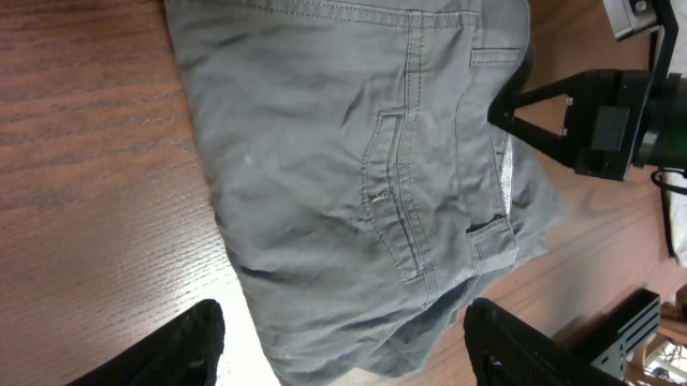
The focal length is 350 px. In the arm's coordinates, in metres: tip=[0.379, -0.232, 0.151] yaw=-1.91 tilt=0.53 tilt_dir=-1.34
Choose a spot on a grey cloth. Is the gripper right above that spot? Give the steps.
Grey cloth: pixel (384, 203)
Going straight down, the gripper lands at: (245, 211)
Offset right in the image ≈ 0.103 m
Offset up in the image ≈ -0.003 m
Image right, in the arm's axes = (cos(yaw), sin(yaw)) = (cos(-1.91), sin(-1.91)) = (-0.333, -0.943)
Image up, in the arm's axes = (-sin(yaw), cos(yaw)) = (0.943, -0.333)
Move = offset right × image right + offset up × image up = 0.103 × (-0.333, -0.943) + (-0.003) × (0.943, -0.333) = (-0.037, -0.096) m
New position = tip + move = (0.379, -0.232) + (-0.037, -0.096) = (0.342, -0.328) m
Distance to move = √((-0.037)² + (-0.096)²) = 0.103 m
Lined up (within 0.02 m)? 0.103 ≥ 0.02, so no
